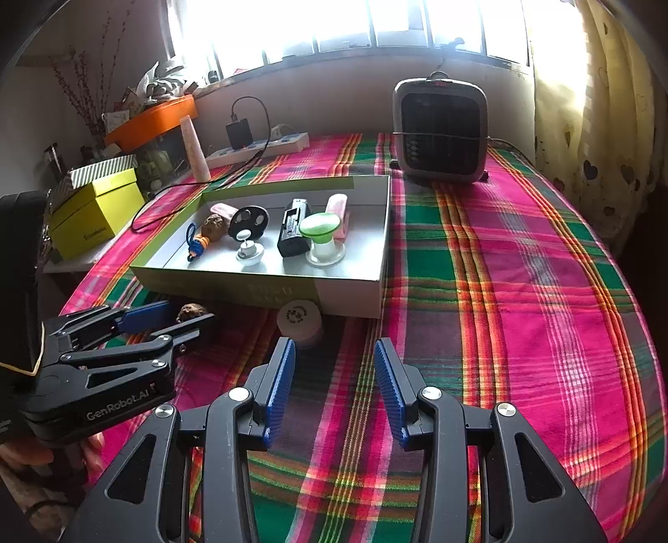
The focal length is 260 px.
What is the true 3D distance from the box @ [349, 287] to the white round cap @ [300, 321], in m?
0.035 metres

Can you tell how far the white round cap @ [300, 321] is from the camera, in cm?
15.1 centimetres

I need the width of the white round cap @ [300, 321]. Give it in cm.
2.6 centimetres

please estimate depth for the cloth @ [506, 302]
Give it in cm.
15.3 centimetres

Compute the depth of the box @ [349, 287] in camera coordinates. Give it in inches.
5.8 inches

